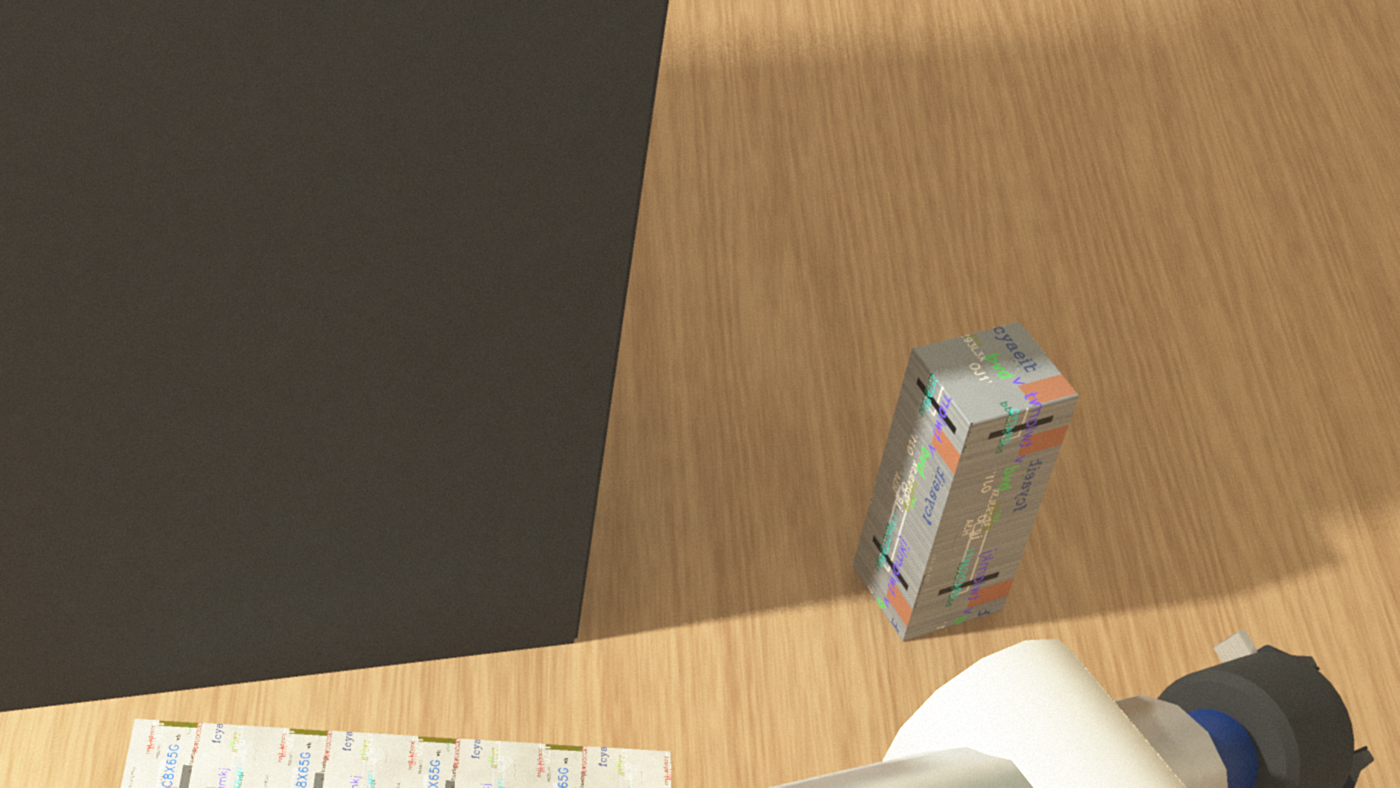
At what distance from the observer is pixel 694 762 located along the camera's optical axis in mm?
1223

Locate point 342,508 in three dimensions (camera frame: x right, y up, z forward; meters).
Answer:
(-0.188, -0.060, 1.139)

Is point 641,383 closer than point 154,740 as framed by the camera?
No

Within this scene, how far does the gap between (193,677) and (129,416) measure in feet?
0.69

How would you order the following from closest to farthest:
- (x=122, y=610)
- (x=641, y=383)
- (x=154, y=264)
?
(x=154, y=264), (x=122, y=610), (x=641, y=383)

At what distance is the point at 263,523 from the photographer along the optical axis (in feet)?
3.71

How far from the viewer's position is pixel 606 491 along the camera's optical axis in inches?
53.59

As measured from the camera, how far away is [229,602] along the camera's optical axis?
3.836 ft

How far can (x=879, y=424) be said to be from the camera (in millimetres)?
1436

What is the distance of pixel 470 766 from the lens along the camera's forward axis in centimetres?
120.1

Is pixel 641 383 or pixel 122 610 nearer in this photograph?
pixel 122 610

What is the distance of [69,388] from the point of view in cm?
103.1

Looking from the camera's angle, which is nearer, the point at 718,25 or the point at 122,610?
the point at 122,610

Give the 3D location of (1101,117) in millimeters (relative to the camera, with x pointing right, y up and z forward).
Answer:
(317, 219, 1715)

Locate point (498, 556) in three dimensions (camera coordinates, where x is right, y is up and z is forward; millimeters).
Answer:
(-111, -90, 1198)

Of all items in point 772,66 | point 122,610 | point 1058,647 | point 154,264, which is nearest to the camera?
point 1058,647

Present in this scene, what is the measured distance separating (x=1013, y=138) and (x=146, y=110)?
0.90m

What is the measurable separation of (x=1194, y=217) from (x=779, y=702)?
59.0 cm

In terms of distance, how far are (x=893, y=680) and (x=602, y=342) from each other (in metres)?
0.32

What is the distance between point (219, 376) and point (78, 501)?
0.11 meters

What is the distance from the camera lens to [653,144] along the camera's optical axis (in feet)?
5.30

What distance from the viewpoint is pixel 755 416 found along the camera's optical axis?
1426mm

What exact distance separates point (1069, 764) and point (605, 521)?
0.59 metres
